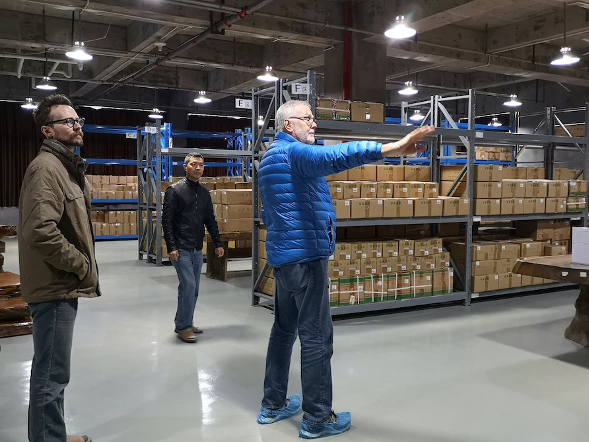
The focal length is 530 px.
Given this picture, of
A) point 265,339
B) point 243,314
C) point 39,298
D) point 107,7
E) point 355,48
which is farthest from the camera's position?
point 355,48

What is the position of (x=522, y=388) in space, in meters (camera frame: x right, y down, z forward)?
(1.71, 1.26, 4.06)

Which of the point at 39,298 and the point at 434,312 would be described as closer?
the point at 39,298

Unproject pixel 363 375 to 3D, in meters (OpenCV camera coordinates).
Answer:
(0.55, 1.23, 4.23)

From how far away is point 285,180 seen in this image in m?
3.03

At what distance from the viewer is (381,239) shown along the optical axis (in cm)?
656

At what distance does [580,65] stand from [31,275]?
14.4m

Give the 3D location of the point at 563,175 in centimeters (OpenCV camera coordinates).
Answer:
(417, -71, 835)

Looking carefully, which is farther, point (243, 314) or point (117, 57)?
point (117, 57)

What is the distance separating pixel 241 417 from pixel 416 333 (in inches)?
105

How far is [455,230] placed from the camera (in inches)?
292

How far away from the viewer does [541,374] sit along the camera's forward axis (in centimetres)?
439

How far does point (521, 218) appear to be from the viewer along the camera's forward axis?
7.31 metres

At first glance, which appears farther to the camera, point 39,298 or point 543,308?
point 543,308

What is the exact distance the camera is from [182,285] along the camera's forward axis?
16.7ft

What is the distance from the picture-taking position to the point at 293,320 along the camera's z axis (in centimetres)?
327

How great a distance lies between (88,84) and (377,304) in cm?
1205

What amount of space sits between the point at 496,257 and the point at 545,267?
2.60m

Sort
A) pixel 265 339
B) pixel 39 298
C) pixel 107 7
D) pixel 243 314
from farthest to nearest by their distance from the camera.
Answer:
pixel 107 7, pixel 243 314, pixel 265 339, pixel 39 298

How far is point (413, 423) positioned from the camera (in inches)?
133

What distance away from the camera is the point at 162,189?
1064cm

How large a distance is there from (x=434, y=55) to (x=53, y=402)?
10.8 m

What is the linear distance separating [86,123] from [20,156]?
7.21 feet
